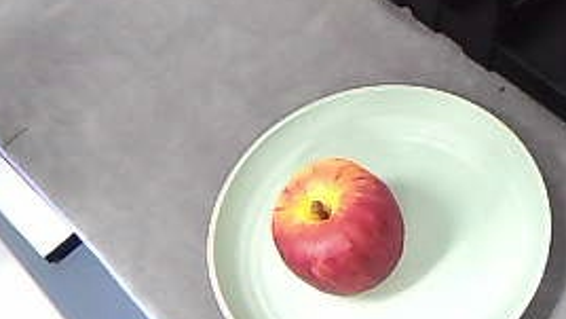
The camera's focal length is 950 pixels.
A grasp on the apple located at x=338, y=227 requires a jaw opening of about 7.8 cm.
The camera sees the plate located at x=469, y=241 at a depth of 55.6 cm.
